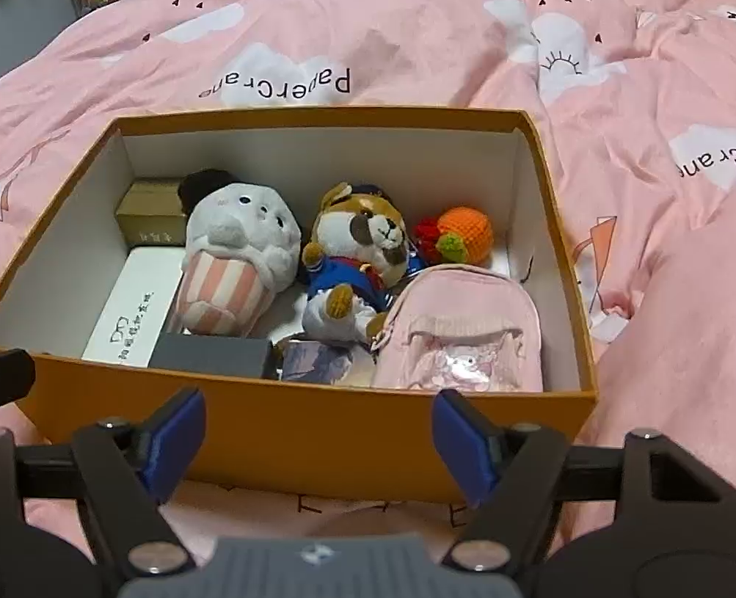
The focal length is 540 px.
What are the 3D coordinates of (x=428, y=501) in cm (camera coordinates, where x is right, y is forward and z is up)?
(3.4, 28.7, -11.1)

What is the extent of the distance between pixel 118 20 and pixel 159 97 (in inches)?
11.31

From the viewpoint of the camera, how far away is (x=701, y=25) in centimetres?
65.2

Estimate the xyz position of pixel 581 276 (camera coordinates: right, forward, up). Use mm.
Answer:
(153, 373, 14)

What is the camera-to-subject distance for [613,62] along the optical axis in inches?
22.92

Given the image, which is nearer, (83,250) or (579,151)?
(83,250)

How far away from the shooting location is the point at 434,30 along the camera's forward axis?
50.2 centimetres

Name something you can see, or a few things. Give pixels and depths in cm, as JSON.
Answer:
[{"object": "dark grey box", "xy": [213, 358], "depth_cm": 31.5}, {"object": "dog plush", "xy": [359, 251], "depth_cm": 34.8}, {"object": "orange box", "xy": [315, 114], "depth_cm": 35.3}, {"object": "orange crocheted toy", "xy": [466, 232], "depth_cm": 37.2}, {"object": "pink mini backpack", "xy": [455, 332], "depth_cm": 28.3}]

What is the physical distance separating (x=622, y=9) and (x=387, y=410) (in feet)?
2.267

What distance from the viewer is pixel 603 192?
0.407 metres

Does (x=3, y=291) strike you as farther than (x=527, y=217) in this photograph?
No

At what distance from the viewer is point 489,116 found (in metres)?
0.342

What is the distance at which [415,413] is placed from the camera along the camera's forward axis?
217 millimetres

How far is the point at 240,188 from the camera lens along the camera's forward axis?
36.0 centimetres

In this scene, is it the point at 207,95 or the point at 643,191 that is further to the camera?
the point at 207,95

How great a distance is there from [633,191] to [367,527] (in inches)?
13.12

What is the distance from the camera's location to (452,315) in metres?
0.297

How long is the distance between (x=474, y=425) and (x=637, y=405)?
0.568 feet
